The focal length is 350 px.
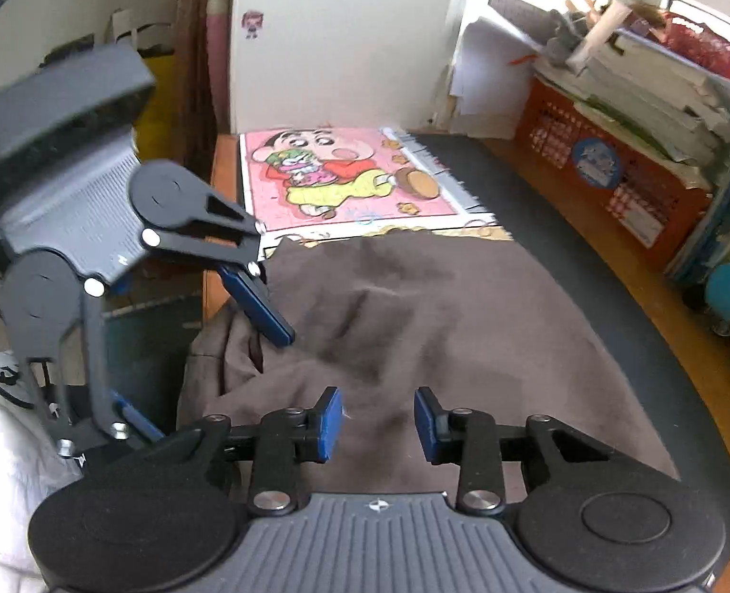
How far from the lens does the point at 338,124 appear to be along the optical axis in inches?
19.70

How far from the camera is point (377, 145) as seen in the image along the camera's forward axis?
1.529 feet

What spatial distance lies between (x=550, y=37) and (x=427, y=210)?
0.460m

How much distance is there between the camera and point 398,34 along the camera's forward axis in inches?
16.44

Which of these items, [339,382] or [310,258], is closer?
[339,382]

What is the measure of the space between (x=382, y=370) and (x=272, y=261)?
0.346 ft

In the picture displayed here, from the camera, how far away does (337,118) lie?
1.619ft

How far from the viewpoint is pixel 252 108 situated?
1.436 feet

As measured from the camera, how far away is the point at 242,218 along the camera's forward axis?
0.647ft

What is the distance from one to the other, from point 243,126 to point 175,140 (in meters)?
0.336

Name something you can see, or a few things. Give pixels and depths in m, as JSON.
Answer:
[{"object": "dark mat", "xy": [608, 288], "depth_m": 0.328}, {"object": "pink cartoon puzzle", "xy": [341, 184], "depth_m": 0.378}]

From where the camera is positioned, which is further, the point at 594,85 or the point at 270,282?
the point at 594,85

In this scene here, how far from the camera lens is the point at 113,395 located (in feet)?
0.394

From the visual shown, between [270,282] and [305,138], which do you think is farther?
[305,138]

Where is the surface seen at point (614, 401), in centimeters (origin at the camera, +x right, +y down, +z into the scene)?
(17.1, 7.0, 19.4)

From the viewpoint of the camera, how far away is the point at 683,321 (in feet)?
1.039

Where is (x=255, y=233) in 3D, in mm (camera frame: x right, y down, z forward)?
(-64, -37, 202)

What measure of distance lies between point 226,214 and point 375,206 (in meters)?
0.190
